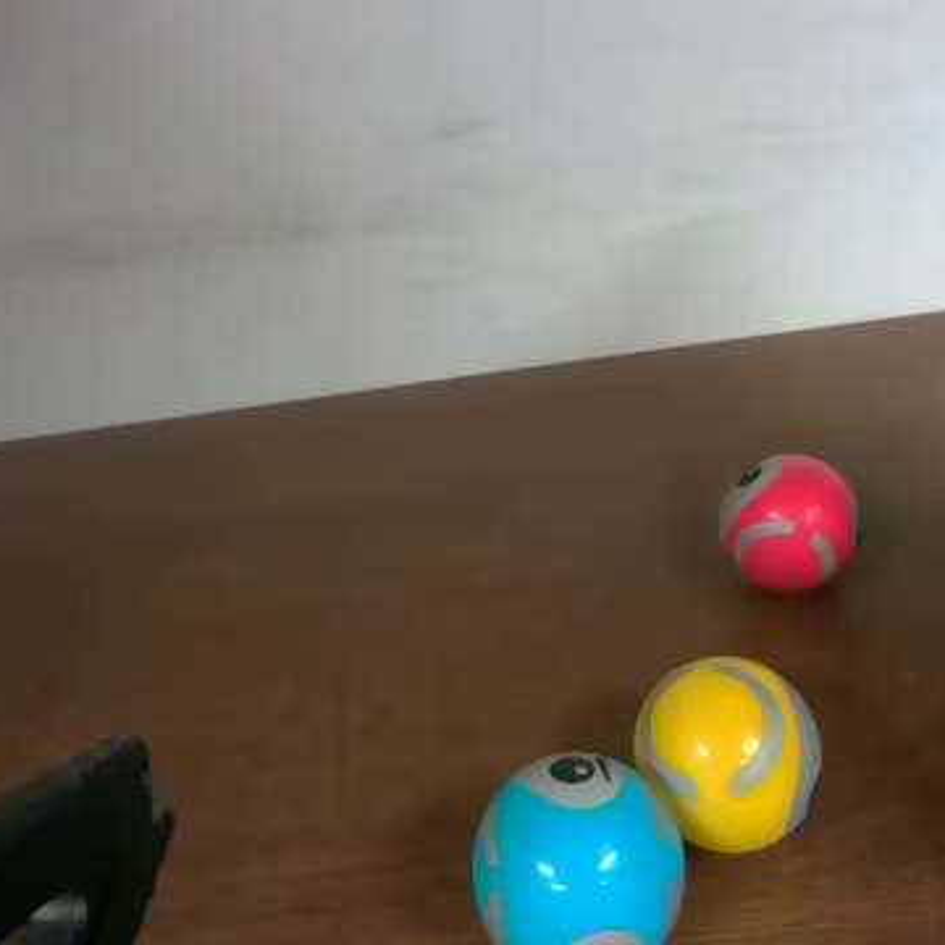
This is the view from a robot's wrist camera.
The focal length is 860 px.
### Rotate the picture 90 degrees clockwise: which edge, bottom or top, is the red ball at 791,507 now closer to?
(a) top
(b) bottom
(b) bottom

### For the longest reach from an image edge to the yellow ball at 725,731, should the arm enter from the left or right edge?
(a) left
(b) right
(a) left

